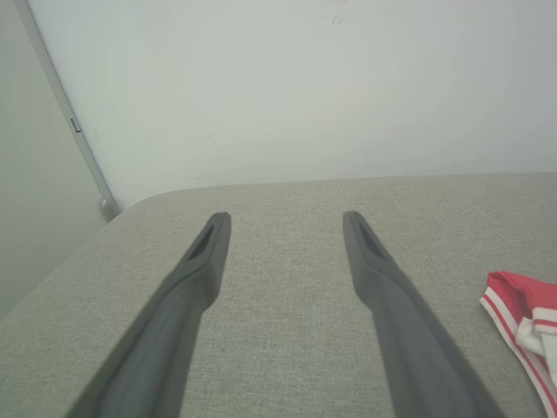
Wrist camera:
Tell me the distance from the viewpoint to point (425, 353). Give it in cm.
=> 5.7 cm.
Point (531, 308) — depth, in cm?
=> 18.6 cm.
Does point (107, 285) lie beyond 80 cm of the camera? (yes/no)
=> No.
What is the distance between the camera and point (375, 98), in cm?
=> 59.1 cm.
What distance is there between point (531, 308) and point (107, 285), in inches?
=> 15.7 in.
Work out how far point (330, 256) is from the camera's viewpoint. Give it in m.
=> 0.305 m.
